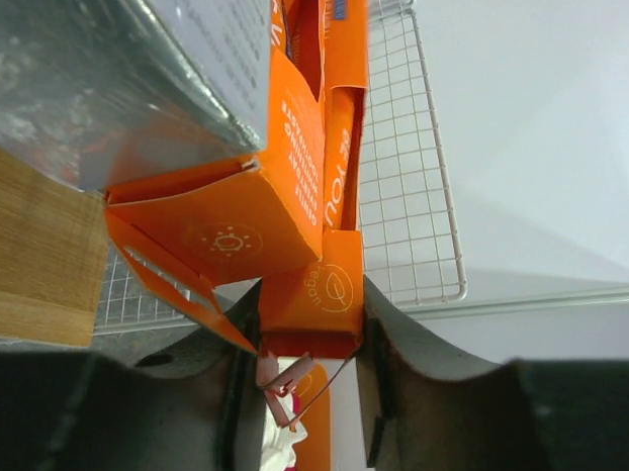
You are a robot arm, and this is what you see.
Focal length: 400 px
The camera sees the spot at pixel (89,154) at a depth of 6.3 centimeters.
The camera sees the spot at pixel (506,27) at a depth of 27.7 centimeters.
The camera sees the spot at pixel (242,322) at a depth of 9.7 centimeters.
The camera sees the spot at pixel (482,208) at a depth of 53.0 centimeters.
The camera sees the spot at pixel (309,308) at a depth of 10.7 centimeters.
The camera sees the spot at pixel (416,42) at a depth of 25.3 centimeters.
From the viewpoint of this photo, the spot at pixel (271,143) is 7.5 centimeters away.
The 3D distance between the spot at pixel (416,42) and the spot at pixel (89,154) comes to 24.2 centimeters.
